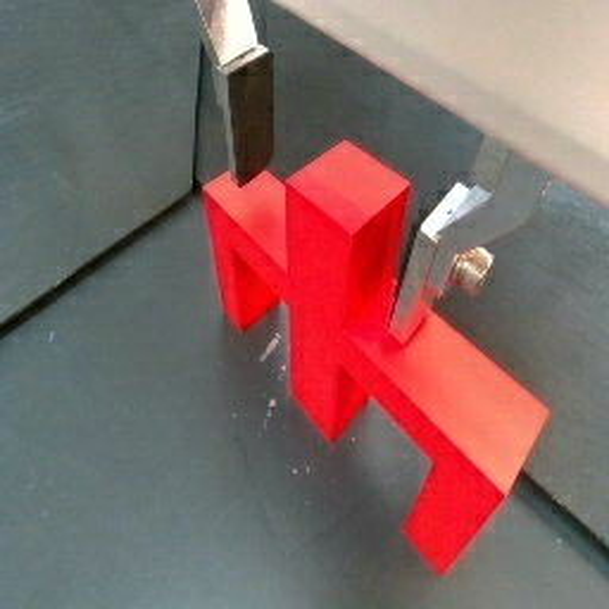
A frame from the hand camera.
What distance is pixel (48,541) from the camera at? ~16.3 cm.
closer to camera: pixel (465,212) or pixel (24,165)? Pixel (465,212).
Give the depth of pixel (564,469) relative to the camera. ~16.2 cm.
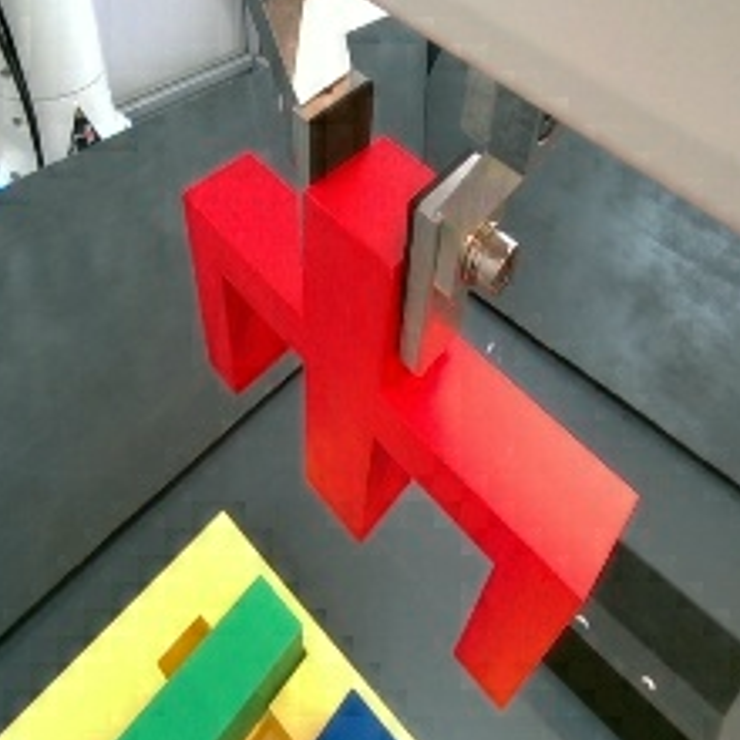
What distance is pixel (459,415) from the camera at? ~14.6 cm.
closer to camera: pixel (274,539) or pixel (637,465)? Pixel (274,539).
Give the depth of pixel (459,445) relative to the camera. ~14.1 cm.
